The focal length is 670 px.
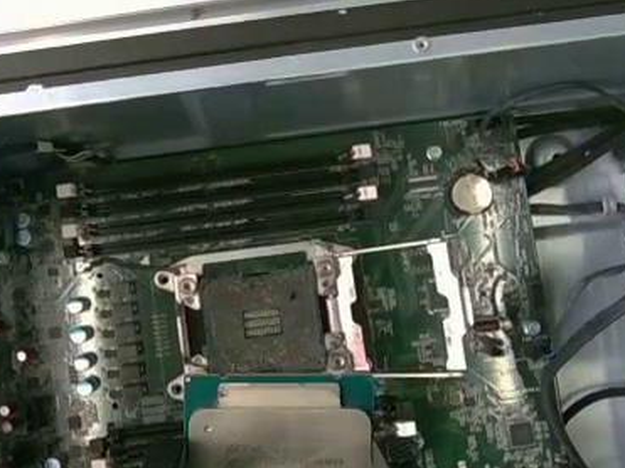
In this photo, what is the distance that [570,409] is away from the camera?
35.5 cm

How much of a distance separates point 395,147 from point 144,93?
182mm

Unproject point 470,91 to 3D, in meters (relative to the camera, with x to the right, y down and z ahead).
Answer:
(0.068, -0.062, 0.298)

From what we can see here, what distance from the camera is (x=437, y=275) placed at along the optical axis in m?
0.348

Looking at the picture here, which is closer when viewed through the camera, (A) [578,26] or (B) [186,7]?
(A) [578,26]

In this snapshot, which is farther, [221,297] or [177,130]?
[221,297]

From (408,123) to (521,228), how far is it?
78 millimetres

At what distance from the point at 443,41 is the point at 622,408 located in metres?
0.253

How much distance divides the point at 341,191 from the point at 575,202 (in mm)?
130

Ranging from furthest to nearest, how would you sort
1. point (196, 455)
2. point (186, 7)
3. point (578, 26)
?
point (186, 7) > point (578, 26) > point (196, 455)

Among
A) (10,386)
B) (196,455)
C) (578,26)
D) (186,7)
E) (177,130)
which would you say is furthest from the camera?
(186,7)

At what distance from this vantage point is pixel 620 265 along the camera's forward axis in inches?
14.59

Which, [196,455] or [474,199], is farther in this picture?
[474,199]

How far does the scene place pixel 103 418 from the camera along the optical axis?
33.1 cm

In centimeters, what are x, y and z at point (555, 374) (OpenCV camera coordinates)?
(11.3, 6.6, 33.0)

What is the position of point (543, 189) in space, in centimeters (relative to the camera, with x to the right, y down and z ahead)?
(12.1, -2.4, 36.7)

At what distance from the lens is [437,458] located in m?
0.345

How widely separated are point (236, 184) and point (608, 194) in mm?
200

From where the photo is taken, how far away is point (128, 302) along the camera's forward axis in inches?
13.02

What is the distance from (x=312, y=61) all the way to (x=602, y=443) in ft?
0.907

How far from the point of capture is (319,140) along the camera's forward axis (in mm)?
344

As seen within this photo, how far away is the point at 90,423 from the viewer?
0.330 meters

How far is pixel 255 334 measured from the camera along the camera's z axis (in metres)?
0.336
